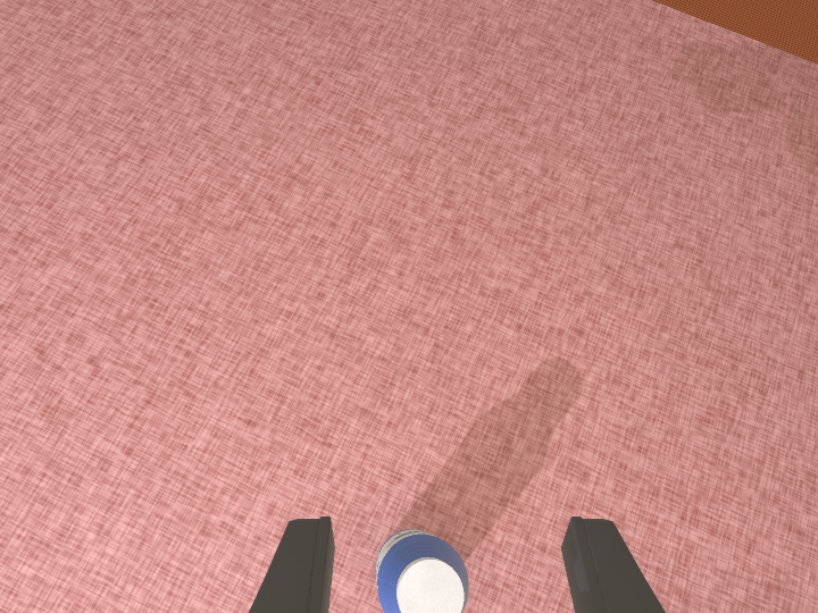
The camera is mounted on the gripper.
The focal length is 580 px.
Distance from the fingertips to the bottle: 15.1 centimetres.
Measured sideways from the fingers, the position of the point at (223, 339) is 14.4 centimetres to the left.
The left/right displacement of the point at (654, 459) relative to the tool tip is 16.8 centimetres to the right.
The side of the gripper that the point at (506, 551) is on is the right.
For the fingertips to be even with the point at (654, 459), the arm must advance 18.4 centimetres.
